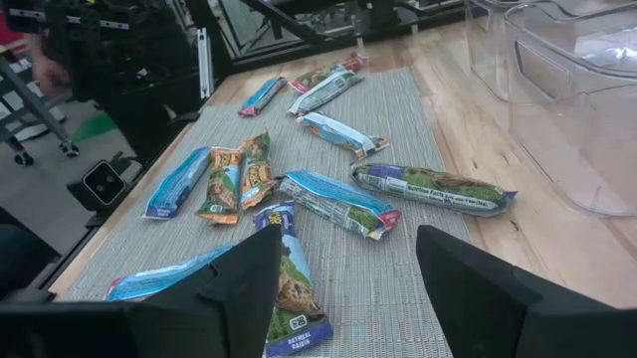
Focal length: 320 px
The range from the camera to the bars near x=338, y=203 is 10.9 inches.
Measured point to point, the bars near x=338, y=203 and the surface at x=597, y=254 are 7.1 inches apart.
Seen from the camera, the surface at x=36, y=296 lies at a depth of 11.4 inches.
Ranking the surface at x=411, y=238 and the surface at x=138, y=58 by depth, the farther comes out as the surface at x=138, y=58.
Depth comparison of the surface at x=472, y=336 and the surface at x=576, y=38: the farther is the surface at x=576, y=38.
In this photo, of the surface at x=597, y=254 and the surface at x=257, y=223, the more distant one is the surface at x=257, y=223.
